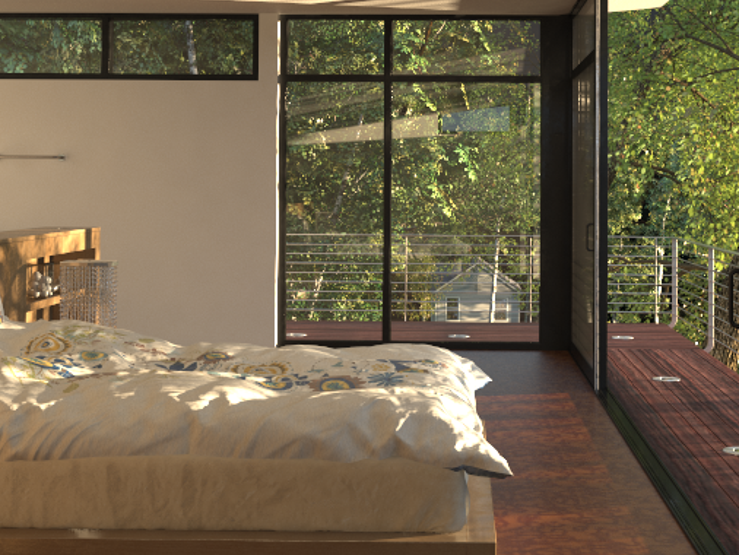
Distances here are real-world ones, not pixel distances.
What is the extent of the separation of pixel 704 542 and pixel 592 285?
352 cm

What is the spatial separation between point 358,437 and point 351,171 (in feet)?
19.9

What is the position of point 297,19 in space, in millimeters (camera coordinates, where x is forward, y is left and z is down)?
(9544, 541, -1921)

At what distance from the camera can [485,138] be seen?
9507 millimetres

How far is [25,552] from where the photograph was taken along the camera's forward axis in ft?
11.9

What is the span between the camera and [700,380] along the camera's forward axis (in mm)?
8067

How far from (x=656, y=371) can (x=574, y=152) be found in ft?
5.44

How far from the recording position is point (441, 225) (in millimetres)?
9579

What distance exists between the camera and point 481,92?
9.49 m

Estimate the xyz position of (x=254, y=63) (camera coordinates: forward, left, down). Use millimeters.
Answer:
(9558, 853, -1590)

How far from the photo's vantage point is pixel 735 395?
7510 millimetres

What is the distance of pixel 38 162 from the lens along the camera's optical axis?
31.6ft

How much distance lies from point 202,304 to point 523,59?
118 inches

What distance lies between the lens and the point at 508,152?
9508mm

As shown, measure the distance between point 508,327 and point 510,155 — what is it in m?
1.28

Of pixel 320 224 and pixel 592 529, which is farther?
pixel 320 224

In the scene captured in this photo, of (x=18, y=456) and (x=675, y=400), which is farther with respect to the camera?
(x=675, y=400)

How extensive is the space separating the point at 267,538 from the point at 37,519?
2.14 feet

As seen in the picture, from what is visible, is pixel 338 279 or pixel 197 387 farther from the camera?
pixel 338 279

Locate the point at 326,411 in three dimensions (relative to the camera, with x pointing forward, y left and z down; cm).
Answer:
(372, 12, 37)

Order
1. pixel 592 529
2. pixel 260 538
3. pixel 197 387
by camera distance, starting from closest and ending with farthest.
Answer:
pixel 260 538
pixel 197 387
pixel 592 529

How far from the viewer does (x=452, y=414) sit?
3.92 metres

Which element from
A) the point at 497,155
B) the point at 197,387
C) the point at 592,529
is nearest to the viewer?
the point at 197,387
